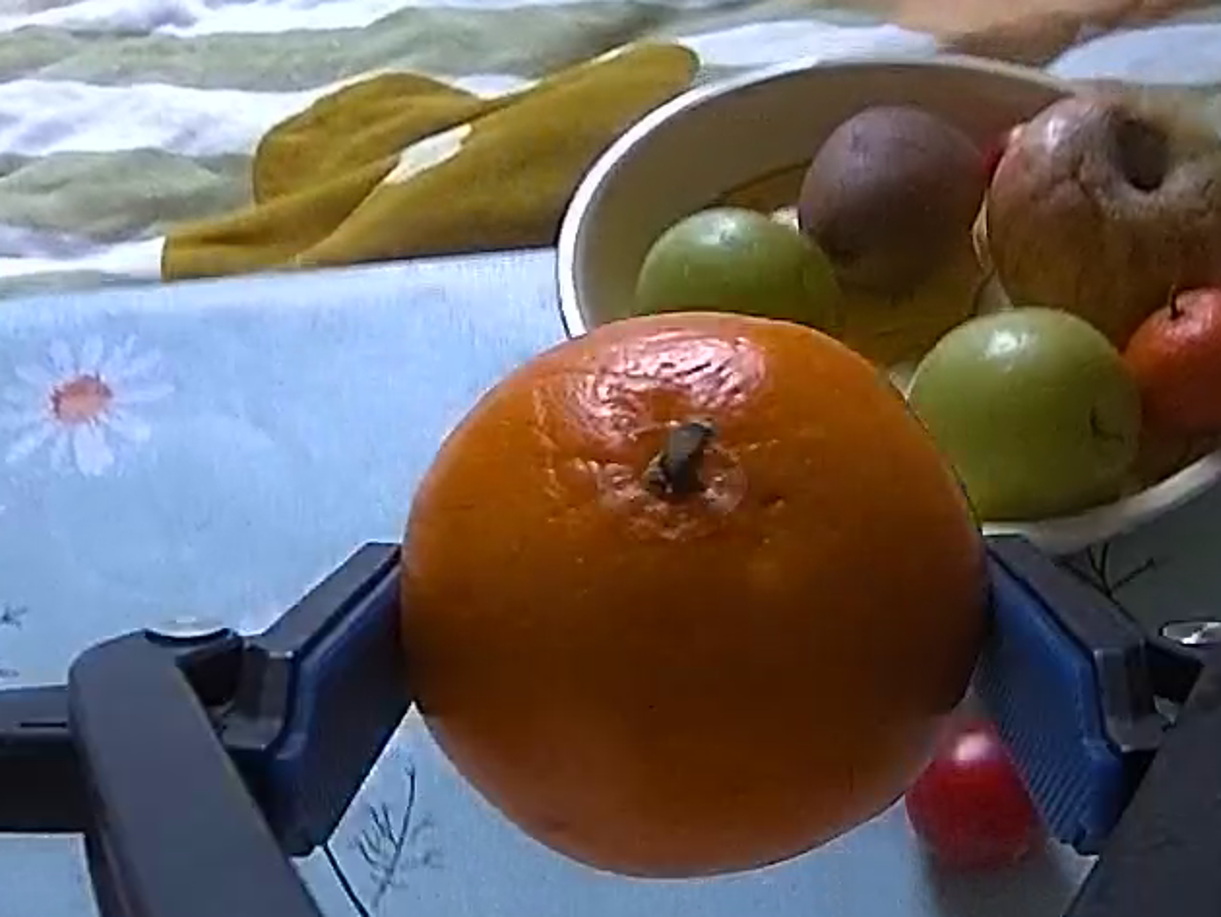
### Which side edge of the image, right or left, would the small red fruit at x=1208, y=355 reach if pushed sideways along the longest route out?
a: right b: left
b

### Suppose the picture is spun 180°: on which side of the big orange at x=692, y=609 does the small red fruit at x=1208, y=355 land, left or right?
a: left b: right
a

